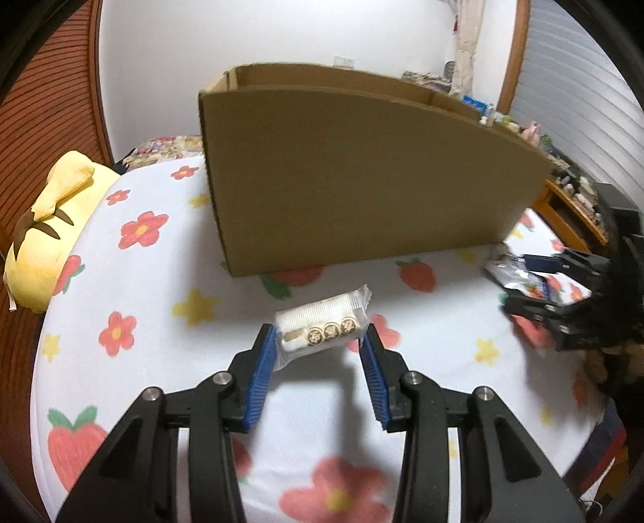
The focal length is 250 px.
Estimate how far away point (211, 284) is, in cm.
16.1
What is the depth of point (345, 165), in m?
0.118
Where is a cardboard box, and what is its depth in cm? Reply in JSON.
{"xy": [363, 176], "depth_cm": 12.6}
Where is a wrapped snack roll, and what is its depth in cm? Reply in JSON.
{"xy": [320, 324], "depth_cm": 11.8}
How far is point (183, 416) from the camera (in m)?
0.062
